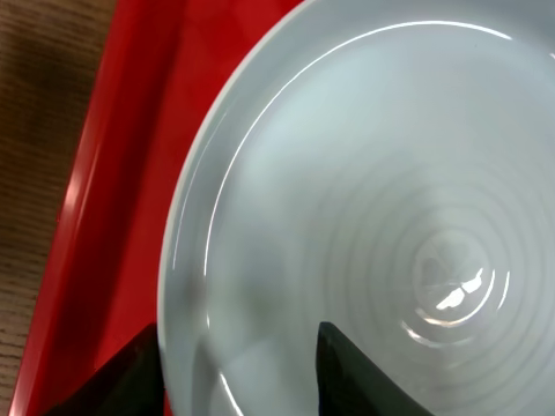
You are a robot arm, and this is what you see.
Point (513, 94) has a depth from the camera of 0.12 metres.
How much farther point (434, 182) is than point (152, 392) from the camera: 0.04 metres.
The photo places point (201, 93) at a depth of 0.11 metres.
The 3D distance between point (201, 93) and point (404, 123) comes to 0.06 metres.
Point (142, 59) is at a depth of 0.09 metres.
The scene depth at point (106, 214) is 0.09 metres.
